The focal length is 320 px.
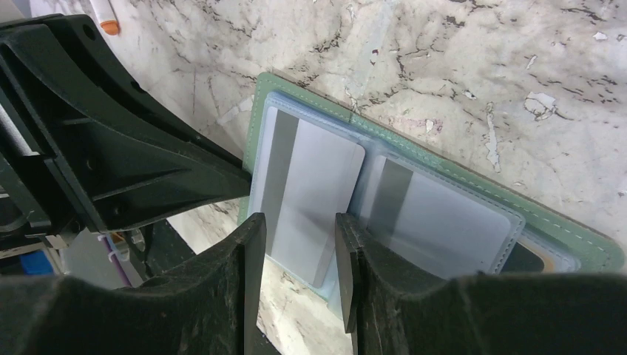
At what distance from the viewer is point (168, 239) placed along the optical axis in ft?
1.03

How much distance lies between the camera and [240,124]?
0.637 ft

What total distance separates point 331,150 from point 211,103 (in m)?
0.11

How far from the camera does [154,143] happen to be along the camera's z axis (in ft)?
0.51

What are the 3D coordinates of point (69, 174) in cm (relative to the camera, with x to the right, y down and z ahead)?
(-11.4, -0.3, 14.7)

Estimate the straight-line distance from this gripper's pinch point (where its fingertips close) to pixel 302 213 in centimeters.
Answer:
1.4

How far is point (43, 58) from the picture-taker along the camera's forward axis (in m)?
0.13

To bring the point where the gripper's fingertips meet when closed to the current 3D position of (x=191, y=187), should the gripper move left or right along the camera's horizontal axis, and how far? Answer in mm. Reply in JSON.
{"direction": "left", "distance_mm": 62}

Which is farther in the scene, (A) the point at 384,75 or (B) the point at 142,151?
(B) the point at 142,151

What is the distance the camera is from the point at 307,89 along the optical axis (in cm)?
15.4

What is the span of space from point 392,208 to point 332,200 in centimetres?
3.1

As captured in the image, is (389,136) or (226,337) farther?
(389,136)

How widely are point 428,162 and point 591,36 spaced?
58 mm

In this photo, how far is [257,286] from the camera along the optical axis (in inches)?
4.90

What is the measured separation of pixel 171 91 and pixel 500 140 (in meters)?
0.22

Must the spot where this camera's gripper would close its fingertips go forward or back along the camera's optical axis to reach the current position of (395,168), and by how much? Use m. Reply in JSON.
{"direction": "back", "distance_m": 0.024}

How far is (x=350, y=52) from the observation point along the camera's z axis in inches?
5.33

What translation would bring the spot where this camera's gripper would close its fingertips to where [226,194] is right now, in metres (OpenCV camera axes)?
(-0.044, -0.010, 0.034)

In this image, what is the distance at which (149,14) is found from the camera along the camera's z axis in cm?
23.2

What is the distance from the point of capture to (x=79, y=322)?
3.5cm

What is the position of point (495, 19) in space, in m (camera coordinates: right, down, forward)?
(0.056, -0.051, 0.100)

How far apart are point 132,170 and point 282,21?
107 millimetres

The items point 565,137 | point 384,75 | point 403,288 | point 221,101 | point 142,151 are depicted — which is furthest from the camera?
point 221,101

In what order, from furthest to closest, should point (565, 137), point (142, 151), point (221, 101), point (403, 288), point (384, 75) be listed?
point (221, 101)
point (142, 151)
point (384, 75)
point (565, 137)
point (403, 288)

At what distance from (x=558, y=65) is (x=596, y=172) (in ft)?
0.11

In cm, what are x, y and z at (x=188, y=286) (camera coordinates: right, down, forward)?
(-2.6, 2.2, 6.5)

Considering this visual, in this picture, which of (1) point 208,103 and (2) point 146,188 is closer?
(2) point 146,188
